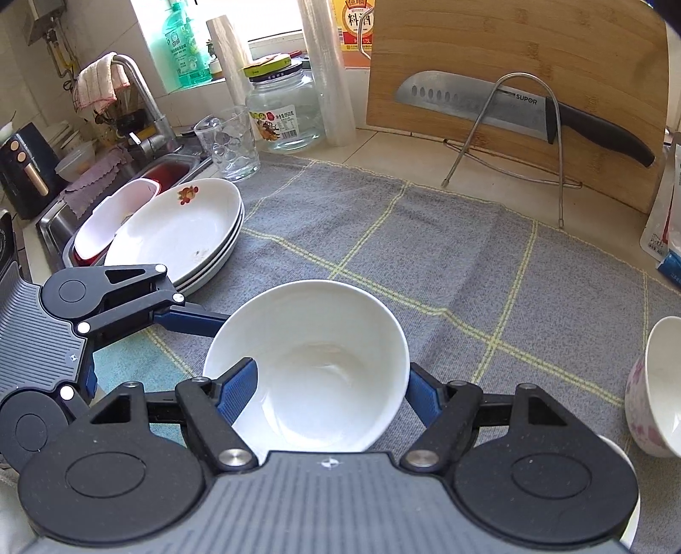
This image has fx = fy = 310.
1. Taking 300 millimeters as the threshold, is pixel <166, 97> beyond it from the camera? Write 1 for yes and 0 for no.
1
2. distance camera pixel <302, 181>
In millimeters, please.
approximately 398 millimeters
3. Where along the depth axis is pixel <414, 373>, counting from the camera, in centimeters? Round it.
approximately 12 centimeters
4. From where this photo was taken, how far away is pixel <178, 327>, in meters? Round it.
approximately 0.18 meters
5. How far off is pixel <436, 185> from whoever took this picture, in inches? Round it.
approximately 14 inches
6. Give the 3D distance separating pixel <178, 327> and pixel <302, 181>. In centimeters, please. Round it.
approximately 28 centimeters
